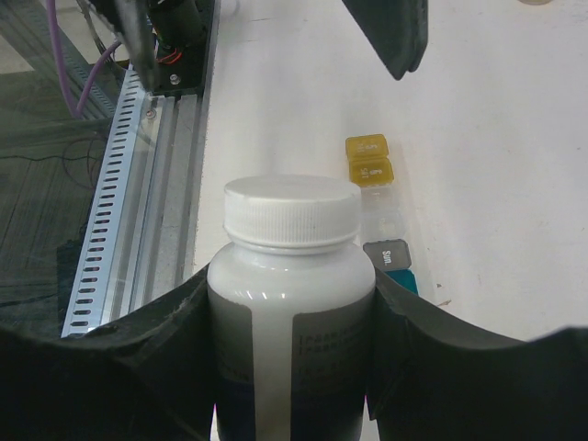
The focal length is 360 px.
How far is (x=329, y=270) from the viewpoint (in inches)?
3.73

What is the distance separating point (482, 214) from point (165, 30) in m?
0.437

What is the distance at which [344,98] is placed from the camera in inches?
16.65

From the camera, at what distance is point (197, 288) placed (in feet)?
0.358

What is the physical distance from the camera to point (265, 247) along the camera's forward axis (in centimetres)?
9.0

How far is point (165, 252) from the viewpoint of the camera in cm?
37.0

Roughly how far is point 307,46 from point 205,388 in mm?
461

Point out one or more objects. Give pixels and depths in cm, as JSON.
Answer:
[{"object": "pill bottle", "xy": [289, 313], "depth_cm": 9.0}]

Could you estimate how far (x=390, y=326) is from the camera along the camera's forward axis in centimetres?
8.8

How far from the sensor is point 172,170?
41.4 centimetres

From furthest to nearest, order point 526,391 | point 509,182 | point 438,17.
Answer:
point 438,17 → point 509,182 → point 526,391

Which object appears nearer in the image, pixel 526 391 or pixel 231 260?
pixel 526 391

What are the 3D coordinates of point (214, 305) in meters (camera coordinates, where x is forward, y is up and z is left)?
(0.103, -0.024, 0.023)

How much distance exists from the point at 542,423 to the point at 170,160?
43.2 centimetres

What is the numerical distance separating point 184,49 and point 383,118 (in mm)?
288

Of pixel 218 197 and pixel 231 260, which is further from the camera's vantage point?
pixel 218 197

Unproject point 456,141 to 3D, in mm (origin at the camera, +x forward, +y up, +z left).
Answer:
(381, 87, -172)

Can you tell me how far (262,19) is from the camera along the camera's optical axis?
0.501 m
